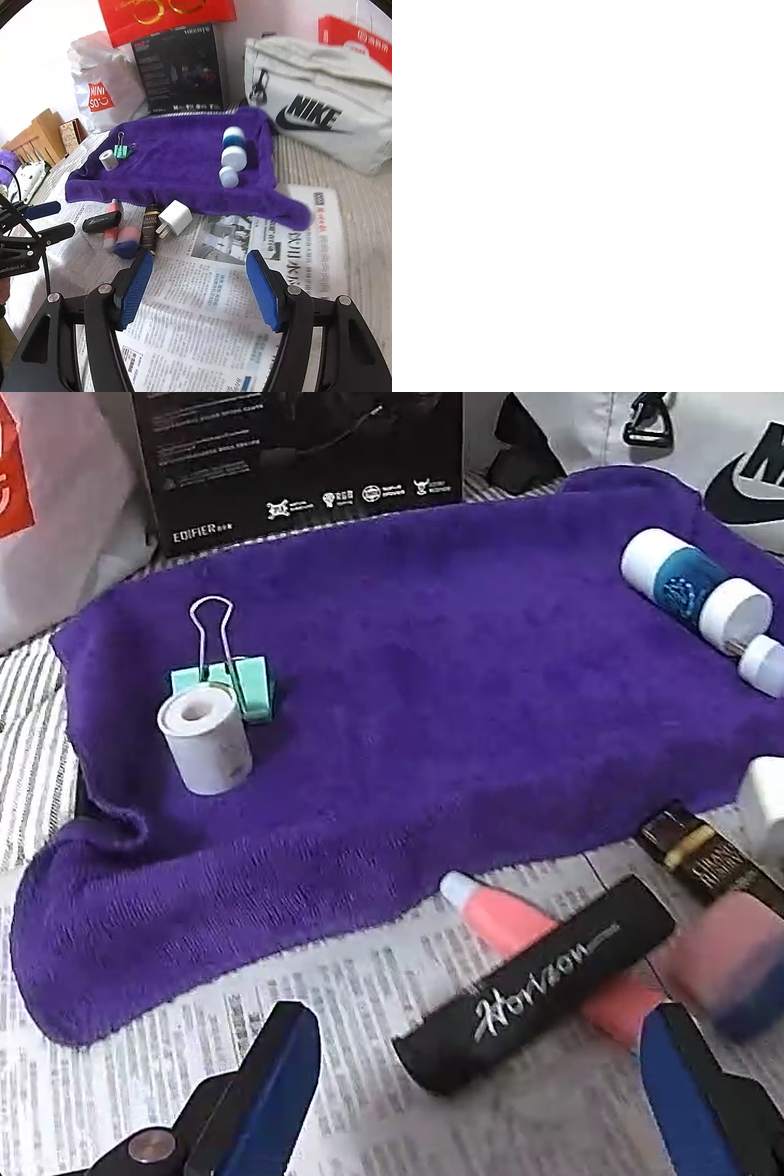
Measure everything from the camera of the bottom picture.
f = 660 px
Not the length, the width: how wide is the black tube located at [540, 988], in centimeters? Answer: ~2.1 cm
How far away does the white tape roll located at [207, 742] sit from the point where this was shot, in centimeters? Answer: ~21.2 cm
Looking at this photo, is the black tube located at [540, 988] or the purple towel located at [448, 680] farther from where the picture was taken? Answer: the purple towel
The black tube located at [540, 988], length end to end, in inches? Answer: ~3.1 in
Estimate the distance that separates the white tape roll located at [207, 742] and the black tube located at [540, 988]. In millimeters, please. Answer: ~139 mm
